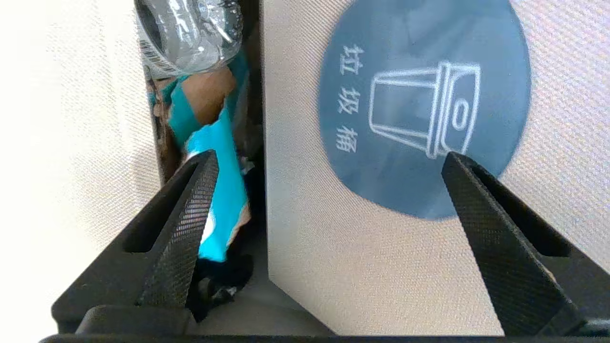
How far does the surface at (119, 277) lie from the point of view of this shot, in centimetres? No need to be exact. 6 centimetres
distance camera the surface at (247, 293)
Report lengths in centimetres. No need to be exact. 29 centimetres
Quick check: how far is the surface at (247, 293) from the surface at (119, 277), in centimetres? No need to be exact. 24 centimetres
